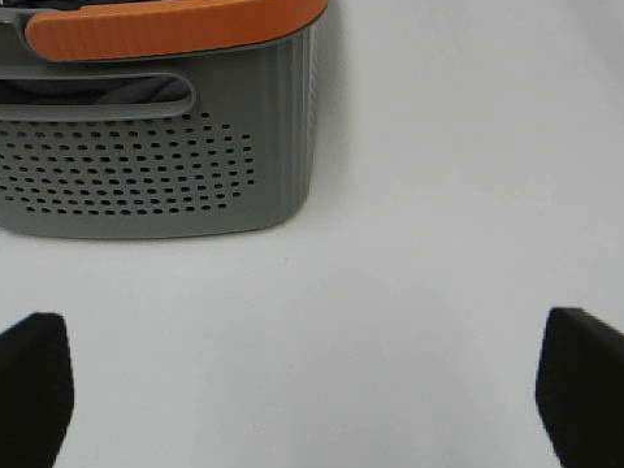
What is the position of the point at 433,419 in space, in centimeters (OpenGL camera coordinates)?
(6.8, -10.3, -36.9)

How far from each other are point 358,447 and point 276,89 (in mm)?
199

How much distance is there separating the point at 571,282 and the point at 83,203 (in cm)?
31.6

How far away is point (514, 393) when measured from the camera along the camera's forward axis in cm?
37.7

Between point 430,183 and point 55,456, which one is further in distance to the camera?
point 430,183

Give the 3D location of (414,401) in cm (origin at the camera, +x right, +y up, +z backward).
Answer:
(5.8, -9.4, -37.5)

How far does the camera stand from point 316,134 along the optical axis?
1.666ft

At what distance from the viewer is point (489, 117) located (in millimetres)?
518

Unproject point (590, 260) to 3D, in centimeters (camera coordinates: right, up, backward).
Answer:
(18.4, -1.7, -43.1)

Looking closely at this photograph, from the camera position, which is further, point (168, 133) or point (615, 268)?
point (615, 268)

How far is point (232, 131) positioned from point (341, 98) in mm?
197

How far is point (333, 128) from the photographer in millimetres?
513

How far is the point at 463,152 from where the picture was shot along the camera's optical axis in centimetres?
49.4

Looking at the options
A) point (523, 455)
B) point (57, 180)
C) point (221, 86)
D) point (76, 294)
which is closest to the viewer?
point (221, 86)

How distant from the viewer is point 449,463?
354 millimetres

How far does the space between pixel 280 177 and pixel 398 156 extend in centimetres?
12.4

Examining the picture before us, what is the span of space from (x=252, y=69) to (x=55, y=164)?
13.8 cm

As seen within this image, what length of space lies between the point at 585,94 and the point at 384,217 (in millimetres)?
219

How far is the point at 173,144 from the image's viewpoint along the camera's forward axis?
0.362 m

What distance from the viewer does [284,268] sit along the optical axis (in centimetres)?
43.1

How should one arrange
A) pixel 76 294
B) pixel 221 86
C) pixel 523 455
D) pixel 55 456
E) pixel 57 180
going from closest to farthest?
pixel 55 456 < pixel 221 86 < pixel 523 455 < pixel 57 180 < pixel 76 294

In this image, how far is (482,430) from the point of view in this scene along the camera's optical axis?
365mm
